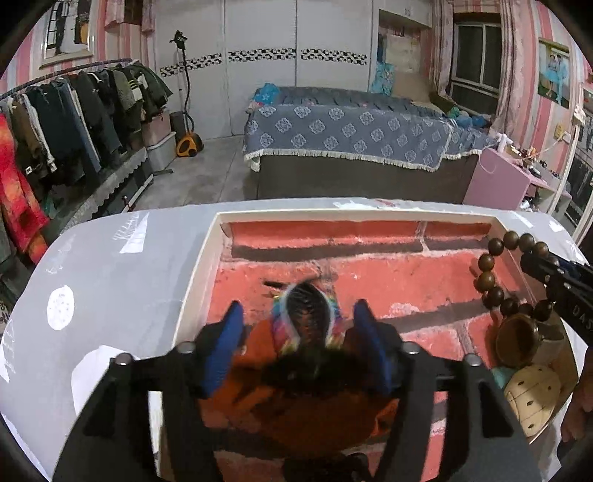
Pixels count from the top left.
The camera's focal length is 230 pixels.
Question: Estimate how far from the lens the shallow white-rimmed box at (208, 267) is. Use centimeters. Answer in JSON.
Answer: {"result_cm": 17.4}

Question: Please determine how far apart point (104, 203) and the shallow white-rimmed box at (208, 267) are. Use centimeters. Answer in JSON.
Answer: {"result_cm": 172.9}

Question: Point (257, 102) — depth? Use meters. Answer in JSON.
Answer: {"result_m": 1.873}

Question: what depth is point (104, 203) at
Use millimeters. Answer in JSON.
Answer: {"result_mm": 1216}

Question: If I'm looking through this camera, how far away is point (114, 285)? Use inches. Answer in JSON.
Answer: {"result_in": 6.6}

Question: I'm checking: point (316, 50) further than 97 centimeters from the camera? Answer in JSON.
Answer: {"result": true}

